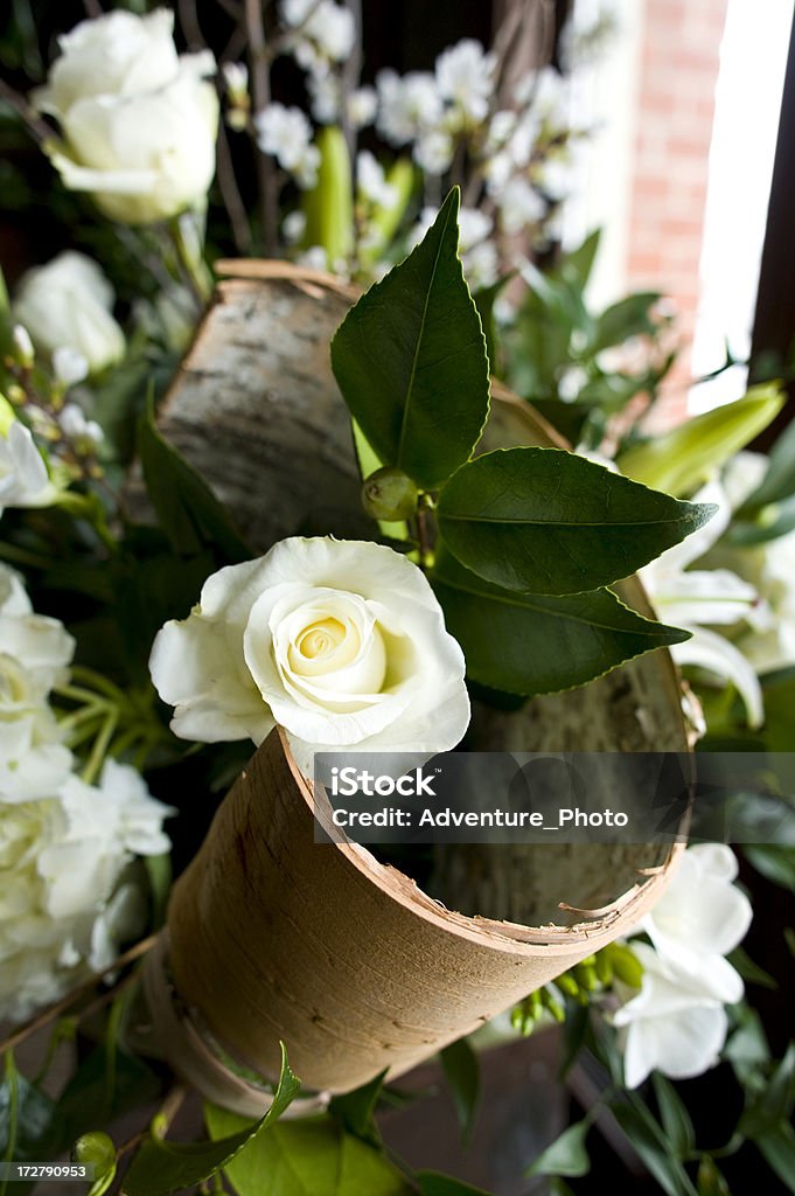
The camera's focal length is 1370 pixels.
- Let's figure out how wide the green leaf at (417, 361) is. Use centimetres. Reply in plain English.
- To fit around the green leaf at (417, 361), the fingers should spread 3.5 cm.
- Let's figure out how wide the white rose at (316, 653) is. Use centimetres. Reply in plain English.
- To fit around the white rose at (316, 653), the fingers should spread 6.9 cm.
- From end to end, how long is the small white blossom at (685, 969) (centimetres)? Reply in plain English.
- Tip to tip, the small white blossom at (685, 969) measures about 7.3 cm.
- distance the white rose at (316, 653) and the small white blossom at (685, 969)
Use centimetres. Reply in plain English.
- In the real scene, the white rose at (316, 653) and the small white blossom at (685, 969) are separated by 14.6 cm, point to point.
